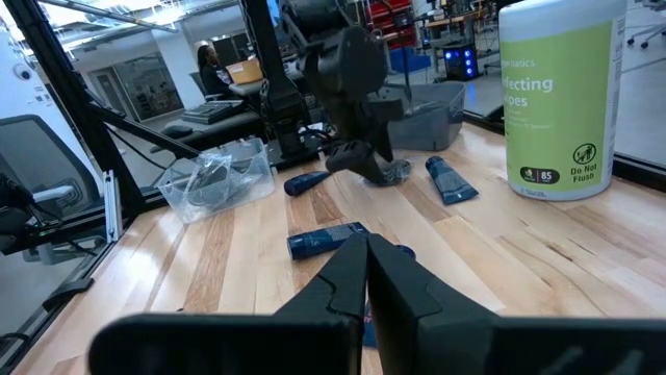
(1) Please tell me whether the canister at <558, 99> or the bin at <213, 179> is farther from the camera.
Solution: I'd go with the bin.
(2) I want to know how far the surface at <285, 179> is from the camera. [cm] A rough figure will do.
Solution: Maybe 69 centimetres.
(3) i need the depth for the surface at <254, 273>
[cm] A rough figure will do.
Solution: 42 centimetres.
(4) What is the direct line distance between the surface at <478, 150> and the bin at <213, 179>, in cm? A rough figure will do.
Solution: Approximately 48 centimetres.
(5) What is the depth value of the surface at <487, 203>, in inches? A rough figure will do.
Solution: I'd estimate 17 inches.
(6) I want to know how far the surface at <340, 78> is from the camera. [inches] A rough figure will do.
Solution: It's about 15 inches away.
